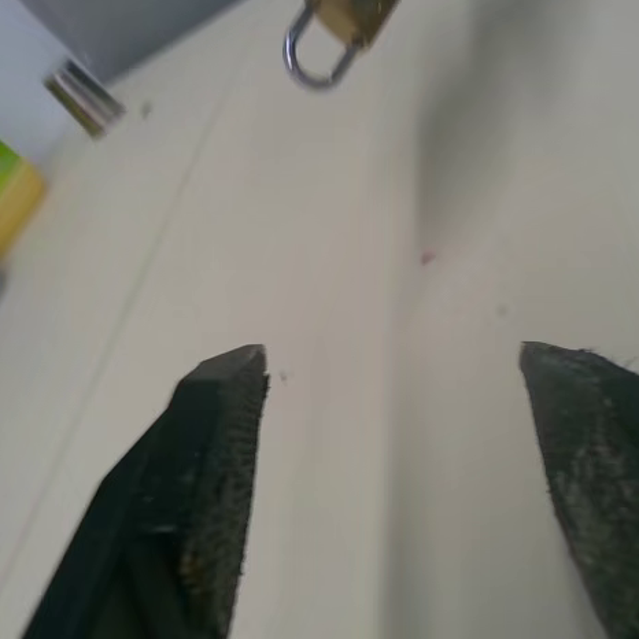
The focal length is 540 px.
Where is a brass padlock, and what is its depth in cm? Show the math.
Pixel: (353, 8)
Endpoints: (305, 5), (370, 46)
Size in pixels = √((370 - 305)² + (46 - 5)²) = 77 px
Physical size ≈ 2.3 cm
Depth = focal length · physical size / size in pixels = 540 · 2.3 / 77 = 16.1 cm
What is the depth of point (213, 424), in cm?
7.0
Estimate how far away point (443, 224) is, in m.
0.236
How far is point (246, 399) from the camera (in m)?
0.086
